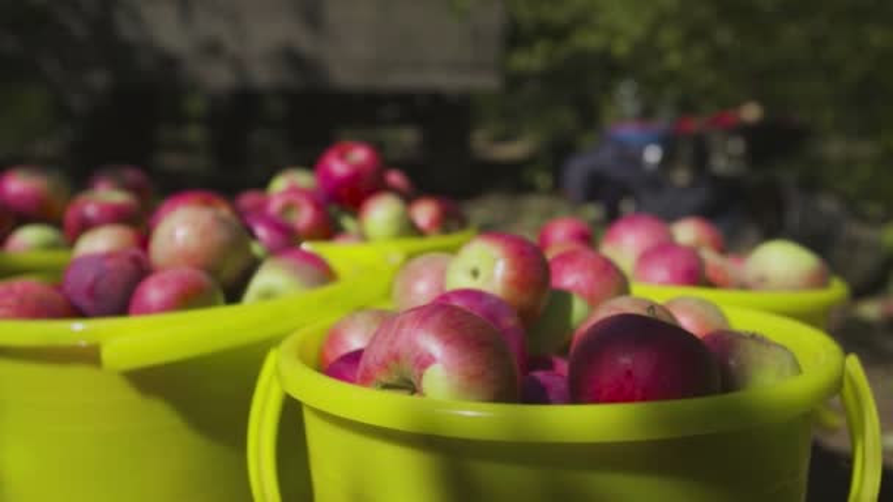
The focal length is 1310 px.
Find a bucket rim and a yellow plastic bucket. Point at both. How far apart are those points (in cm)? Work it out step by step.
Bucket rim: pixel (573, 413), depth ≈ 65.9 cm
Yellow plastic bucket: pixel (763, 300), depth ≈ 97.8 cm
Offset in the image plane ≈ 17.9 cm
Depth offset = 97.8 - 65.9 = 31.9 cm
Total distance = √(offset in the image plane² + depth offset²) = √(17.9² + 31.9²) = 36.6 cm
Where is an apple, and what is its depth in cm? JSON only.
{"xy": [441, 357], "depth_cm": 74.8}
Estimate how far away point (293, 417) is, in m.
0.880
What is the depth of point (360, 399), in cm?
69.0
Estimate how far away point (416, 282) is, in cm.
98.9
